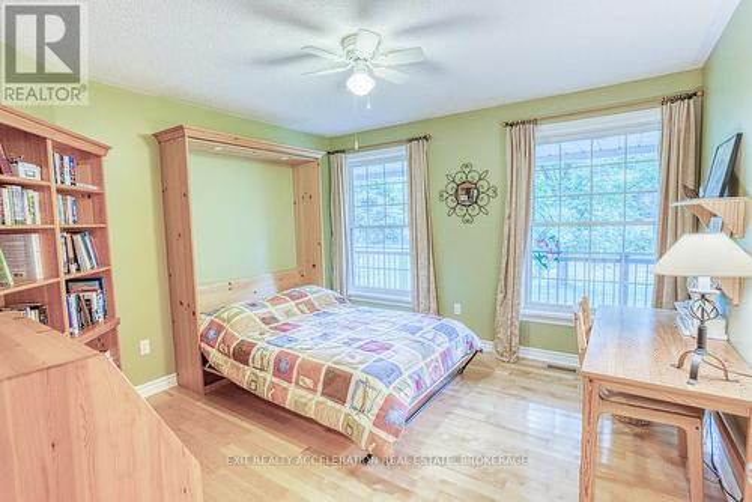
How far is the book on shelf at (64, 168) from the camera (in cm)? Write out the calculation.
Edge pixels: (64, 154), (64, 184)
True size: about 19.1 cm
Apparent size = 184 - 154 = 30 px
Focal length: about 380 px
Depth = focal length * true size / apparent size = 380 * 19.1 / 30 = 241.9 cm
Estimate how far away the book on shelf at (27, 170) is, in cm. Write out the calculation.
Edge pixels: (10, 165), (41, 173)
True size: about 17.0 cm
Apparent size = sqrt((41 - 10)^2 + (173 - 165)^2) = 32 px
Depth = focal length * true size / apparent size = 380 * 17.0 / 32 = 201.9 cm
